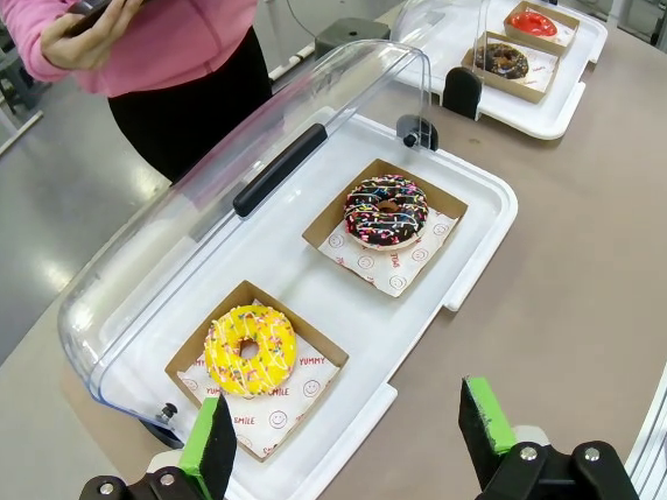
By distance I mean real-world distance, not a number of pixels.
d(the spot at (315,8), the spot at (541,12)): 219.8 cm
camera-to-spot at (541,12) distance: 69.8 cm
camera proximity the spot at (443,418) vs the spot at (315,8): The spot at (443,418)
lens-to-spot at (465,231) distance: 46.4 cm
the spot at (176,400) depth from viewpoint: 39.1 cm
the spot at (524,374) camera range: 38.7 cm
